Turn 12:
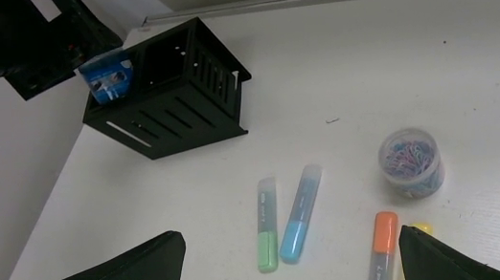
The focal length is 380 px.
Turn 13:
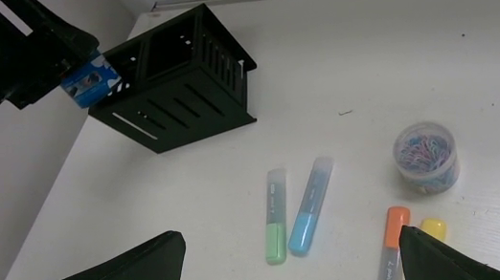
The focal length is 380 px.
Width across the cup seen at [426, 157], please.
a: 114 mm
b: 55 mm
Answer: b
